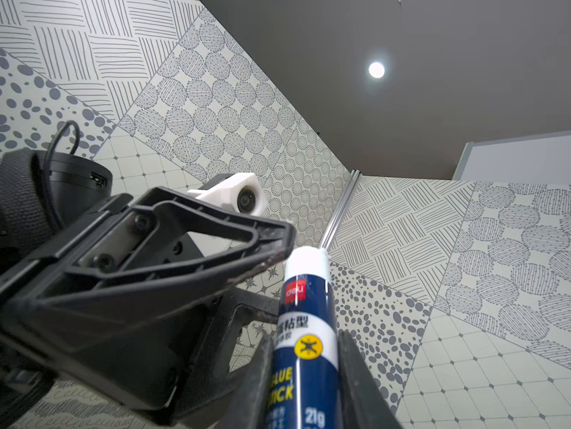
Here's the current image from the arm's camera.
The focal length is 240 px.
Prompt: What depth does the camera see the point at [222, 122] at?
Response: 63.5 cm.

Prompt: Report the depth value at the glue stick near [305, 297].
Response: 9.1 cm.

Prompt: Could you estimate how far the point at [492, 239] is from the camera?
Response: 52.3 cm.

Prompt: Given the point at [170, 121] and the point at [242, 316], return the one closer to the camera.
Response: The point at [242, 316].

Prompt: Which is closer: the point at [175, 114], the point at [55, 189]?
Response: The point at [55, 189].

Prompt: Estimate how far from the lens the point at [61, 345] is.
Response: 8.1 cm.

